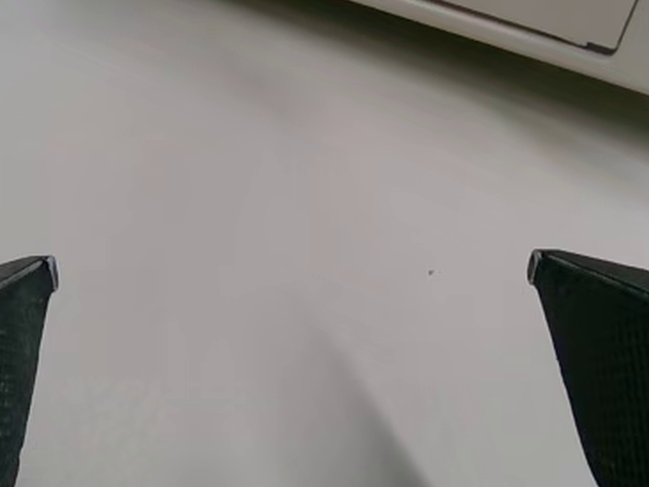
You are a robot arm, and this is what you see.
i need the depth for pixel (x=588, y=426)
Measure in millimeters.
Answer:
Looking through the camera, pixel (x=588, y=426) is about 89 millimeters away.
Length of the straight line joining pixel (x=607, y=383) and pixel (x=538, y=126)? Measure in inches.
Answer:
The segment joining pixel (x=607, y=383) and pixel (x=538, y=126) has a length of 8 inches.
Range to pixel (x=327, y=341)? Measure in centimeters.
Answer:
From the lens, pixel (x=327, y=341) is about 16 centimeters away.
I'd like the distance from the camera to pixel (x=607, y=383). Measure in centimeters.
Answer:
Along the camera's viewing axis, pixel (x=607, y=383) is 9 centimeters out.
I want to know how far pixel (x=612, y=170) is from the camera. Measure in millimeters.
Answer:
The distance from the camera to pixel (x=612, y=170) is 252 millimeters.
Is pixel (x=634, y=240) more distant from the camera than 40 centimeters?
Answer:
no
